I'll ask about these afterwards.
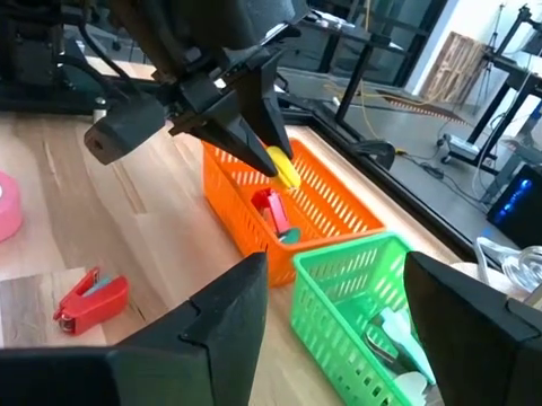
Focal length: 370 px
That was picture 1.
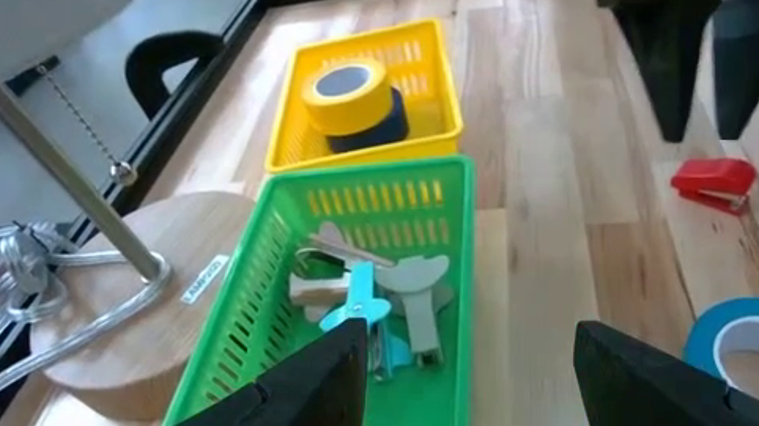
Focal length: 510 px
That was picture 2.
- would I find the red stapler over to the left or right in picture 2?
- Right
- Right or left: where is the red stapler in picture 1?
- Left
